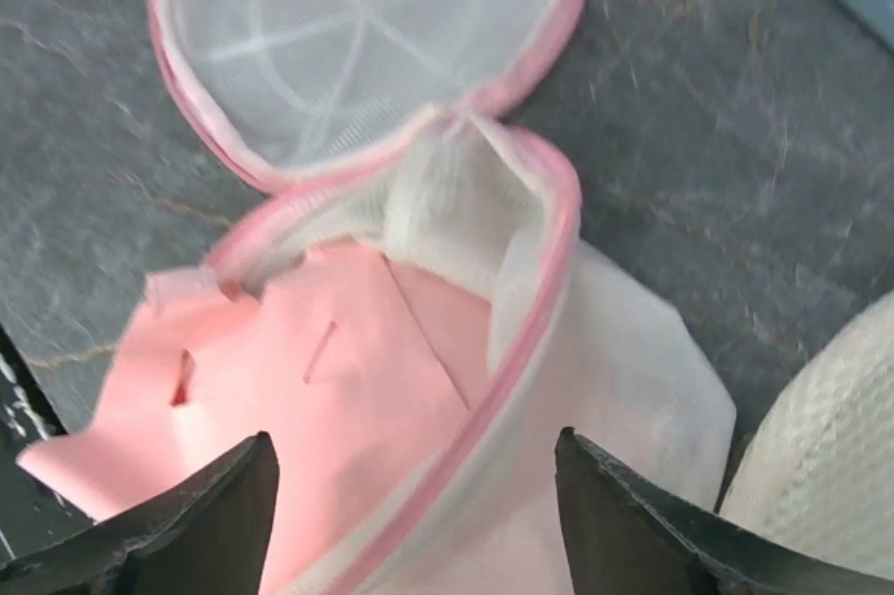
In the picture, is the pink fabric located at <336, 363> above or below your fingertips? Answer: Above
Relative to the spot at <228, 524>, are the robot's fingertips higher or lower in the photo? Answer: Higher
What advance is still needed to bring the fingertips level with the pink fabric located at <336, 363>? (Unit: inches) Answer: 1.6 inches
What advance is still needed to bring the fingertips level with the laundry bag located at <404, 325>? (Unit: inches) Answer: 2.0 inches
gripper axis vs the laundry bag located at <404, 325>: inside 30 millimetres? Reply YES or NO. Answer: YES
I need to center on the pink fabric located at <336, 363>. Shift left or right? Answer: Left
